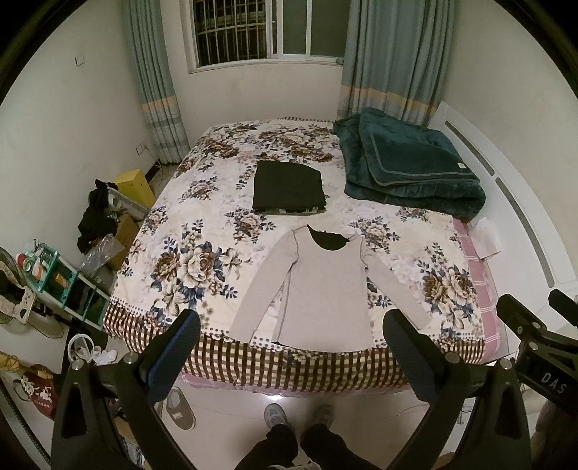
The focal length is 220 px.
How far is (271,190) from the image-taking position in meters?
0.88

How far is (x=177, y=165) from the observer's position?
198.9cm

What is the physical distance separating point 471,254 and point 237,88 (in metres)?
2.01

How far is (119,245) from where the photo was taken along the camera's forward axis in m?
1.14

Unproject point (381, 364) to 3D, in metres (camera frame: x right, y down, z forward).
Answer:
(0.296, 0.383, 0.592)

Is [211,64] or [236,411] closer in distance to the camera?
[236,411]

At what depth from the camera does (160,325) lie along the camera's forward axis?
2.210 feet

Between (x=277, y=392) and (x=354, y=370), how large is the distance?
287mm

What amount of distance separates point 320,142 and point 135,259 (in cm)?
124.3

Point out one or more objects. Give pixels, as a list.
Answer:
- green shelf (61, 286)

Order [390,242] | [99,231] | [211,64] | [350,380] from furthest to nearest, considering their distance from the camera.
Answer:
[211,64], [99,231], [390,242], [350,380]

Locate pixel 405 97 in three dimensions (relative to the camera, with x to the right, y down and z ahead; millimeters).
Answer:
(912, -1168, 1271)

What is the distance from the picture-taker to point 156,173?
6.292 ft

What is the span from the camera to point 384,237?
0.86m

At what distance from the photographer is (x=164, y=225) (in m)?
0.93

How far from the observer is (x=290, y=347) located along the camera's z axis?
2.092ft

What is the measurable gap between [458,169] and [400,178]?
1.233 ft

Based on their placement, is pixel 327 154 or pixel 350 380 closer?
pixel 350 380
